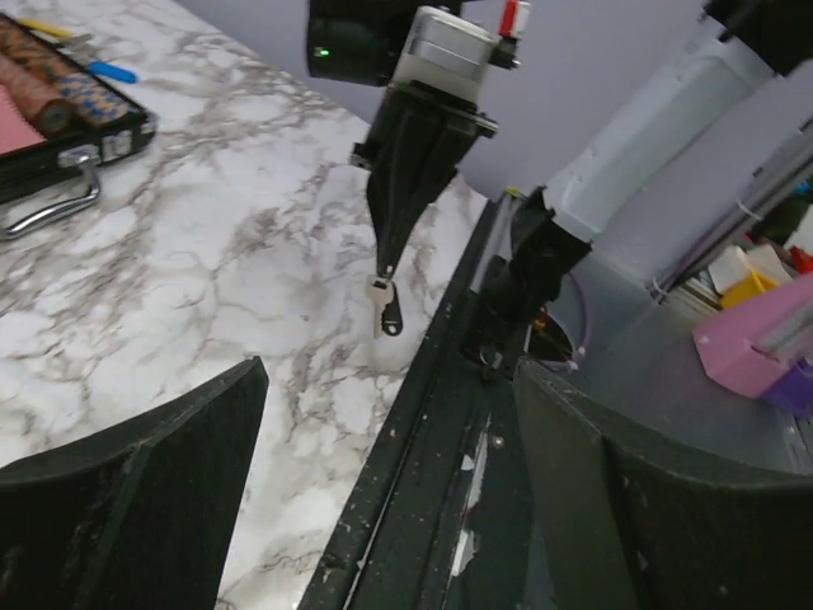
Measured left/right from the fingertips, the small silver key at (379, 300) sits 1.8 cm to the left.
The camera is separated from the small silver key at (379, 300) by 39.1 cm.
